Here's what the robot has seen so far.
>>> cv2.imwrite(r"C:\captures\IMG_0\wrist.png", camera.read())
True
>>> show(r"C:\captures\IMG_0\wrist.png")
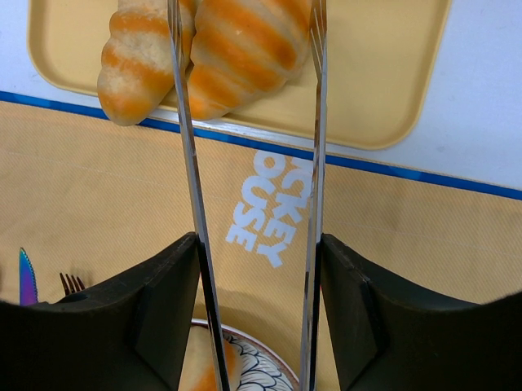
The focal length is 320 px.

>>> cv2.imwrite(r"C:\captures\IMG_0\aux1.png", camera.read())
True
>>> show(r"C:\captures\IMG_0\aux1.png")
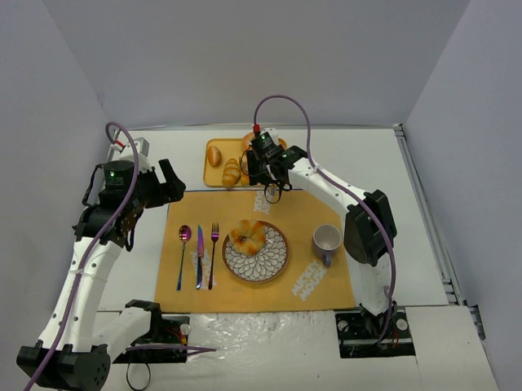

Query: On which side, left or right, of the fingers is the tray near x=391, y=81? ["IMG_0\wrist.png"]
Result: That's right.
